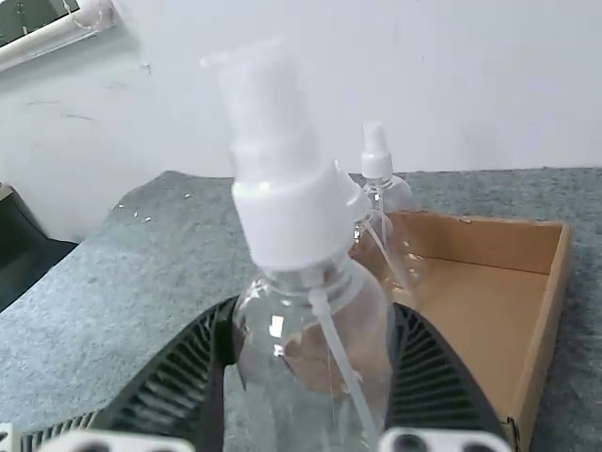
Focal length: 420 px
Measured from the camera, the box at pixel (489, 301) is 0.311 m away.
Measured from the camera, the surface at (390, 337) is 0.114 m away.
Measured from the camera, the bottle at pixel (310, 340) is 0.106 m away.
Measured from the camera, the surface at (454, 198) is 0.444 m away.
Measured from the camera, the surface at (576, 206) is 0.369 m away.
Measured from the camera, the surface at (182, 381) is 0.095 m away.
